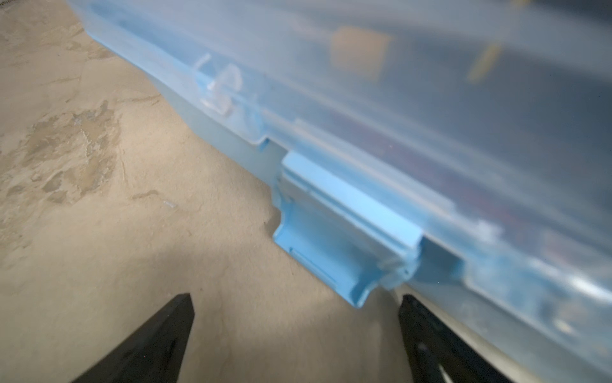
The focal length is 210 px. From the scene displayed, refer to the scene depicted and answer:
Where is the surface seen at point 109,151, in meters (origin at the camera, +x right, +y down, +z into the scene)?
(-0.131, -0.022, 0.152)

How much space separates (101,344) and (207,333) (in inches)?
2.10

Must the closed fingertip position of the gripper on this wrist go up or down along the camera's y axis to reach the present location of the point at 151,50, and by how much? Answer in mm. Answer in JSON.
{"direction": "up", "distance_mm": 94}

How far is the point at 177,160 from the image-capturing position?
0.470ft

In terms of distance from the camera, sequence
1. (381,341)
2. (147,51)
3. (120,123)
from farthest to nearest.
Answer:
(120,123)
(381,341)
(147,51)

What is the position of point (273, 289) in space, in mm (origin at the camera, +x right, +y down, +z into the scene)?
(-11, 48, 107)

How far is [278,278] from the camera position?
10.9cm

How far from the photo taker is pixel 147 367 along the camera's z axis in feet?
0.23

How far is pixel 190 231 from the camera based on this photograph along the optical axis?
12.3 centimetres

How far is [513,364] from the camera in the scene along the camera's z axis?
0.09 m

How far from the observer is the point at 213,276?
11.2 cm

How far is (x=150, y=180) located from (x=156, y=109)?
5.7 cm

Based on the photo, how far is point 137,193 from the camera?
0.14 metres

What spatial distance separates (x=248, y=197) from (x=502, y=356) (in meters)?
0.13

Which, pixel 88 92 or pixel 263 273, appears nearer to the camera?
pixel 263 273

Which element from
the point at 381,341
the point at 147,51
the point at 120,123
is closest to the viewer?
the point at 147,51

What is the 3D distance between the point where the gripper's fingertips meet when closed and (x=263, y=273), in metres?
0.02

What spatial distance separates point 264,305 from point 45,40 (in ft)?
1.07

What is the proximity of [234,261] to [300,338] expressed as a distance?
47mm

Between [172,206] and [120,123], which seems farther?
[120,123]

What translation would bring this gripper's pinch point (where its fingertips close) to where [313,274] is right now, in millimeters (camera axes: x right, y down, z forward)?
(10, -9, 14)

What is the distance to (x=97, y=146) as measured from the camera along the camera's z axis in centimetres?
15.5

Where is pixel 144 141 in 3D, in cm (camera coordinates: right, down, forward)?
(-10.6, -2.9, 15.2)

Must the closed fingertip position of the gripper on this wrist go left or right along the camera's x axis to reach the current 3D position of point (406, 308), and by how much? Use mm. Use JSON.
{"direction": "right", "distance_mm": 47}

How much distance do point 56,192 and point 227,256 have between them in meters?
0.13

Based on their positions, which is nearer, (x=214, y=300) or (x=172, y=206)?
(x=214, y=300)

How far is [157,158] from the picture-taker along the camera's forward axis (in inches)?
5.72
